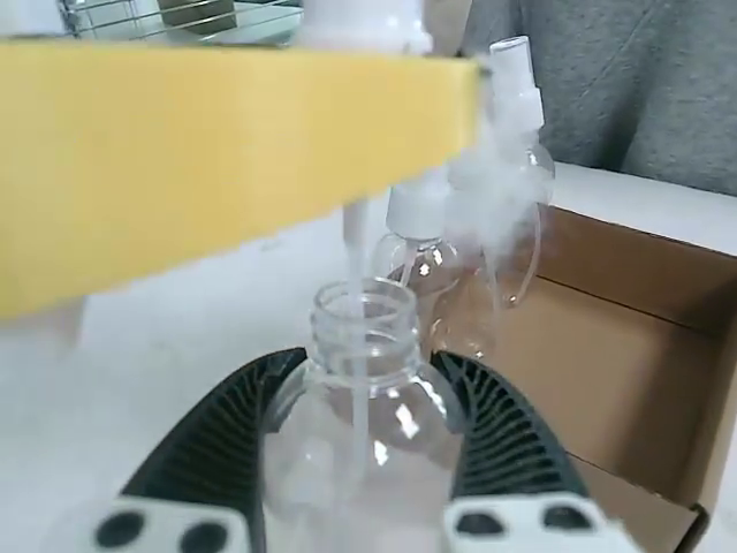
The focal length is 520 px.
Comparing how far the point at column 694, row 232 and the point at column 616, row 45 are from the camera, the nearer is the point at column 694, row 232.
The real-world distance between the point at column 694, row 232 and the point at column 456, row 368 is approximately thirty-two centimetres.
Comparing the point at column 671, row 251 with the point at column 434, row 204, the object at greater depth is the point at column 671, row 251.
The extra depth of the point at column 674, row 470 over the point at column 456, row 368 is ten centimetres.
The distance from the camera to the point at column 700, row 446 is twenty centimetres.
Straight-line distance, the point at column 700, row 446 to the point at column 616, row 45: thirty-five centimetres.
